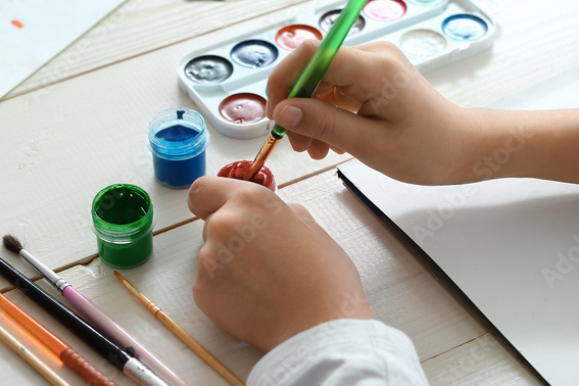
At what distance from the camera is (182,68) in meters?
0.94

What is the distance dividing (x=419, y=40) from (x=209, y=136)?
27 centimetres

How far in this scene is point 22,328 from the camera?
70 centimetres

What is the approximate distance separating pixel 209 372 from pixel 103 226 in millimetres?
152

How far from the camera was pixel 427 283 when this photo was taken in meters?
0.74

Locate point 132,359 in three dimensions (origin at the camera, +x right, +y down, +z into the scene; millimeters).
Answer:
(-120, 128, 662)

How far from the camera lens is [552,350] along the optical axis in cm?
66

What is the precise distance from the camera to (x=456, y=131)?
2.59 ft

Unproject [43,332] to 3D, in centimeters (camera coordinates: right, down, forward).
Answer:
(-19, 11, 68)

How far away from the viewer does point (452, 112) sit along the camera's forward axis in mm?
796

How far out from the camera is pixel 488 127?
81 centimetres

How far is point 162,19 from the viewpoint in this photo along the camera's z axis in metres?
1.03

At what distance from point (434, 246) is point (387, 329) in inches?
5.2

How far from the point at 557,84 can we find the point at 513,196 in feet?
0.61

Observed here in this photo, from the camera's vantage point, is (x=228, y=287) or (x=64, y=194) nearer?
(x=228, y=287)

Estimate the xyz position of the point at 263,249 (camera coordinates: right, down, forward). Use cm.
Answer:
(-2, 5, 70)

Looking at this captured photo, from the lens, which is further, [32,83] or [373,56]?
[32,83]

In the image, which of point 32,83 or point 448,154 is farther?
point 32,83

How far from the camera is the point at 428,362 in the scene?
0.67 m

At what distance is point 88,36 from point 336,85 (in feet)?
1.21

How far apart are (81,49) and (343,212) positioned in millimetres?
381
